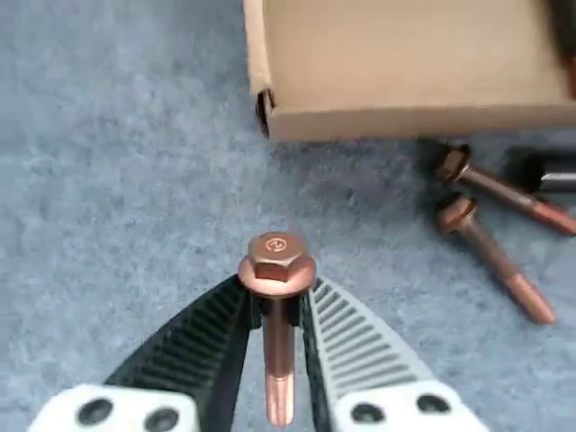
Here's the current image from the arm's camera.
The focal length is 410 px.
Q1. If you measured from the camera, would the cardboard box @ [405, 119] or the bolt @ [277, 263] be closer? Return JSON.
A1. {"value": "bolt"}

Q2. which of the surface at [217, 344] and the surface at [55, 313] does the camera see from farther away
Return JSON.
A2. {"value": "surface at [55, 313]"}

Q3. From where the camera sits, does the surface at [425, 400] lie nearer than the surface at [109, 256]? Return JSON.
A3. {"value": true}

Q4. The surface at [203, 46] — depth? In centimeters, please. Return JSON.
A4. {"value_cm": 18.6}

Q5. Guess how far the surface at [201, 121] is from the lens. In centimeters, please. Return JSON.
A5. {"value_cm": 18.7}

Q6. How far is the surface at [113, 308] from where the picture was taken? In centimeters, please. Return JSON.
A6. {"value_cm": 18.9}

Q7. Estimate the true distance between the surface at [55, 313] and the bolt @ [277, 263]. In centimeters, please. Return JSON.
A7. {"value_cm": 13.5}

